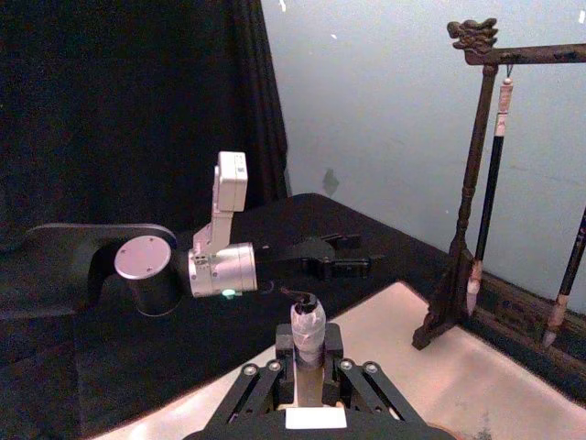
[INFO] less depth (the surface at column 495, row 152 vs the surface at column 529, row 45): the surface at column 495, row 152
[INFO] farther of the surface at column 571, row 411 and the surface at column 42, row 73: the surface at column 42, row 73
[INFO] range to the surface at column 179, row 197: 94.5 cm
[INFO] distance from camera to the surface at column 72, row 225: 40.5 cm
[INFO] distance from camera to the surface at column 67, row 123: 77.0 cm
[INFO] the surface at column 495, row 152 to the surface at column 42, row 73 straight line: 82.9 cm
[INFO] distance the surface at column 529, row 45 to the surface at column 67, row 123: 84.3 cm
